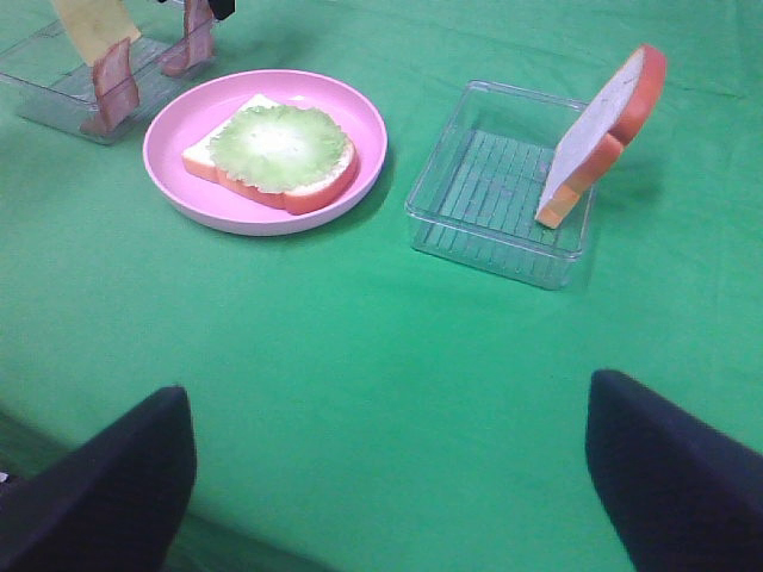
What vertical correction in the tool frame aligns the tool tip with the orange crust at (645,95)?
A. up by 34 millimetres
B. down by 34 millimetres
A. up by 34 millimetres
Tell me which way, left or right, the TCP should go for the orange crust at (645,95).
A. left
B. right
B. right
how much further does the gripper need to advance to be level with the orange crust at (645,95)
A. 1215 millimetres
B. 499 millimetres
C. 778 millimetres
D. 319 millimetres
D. 319 millimetres
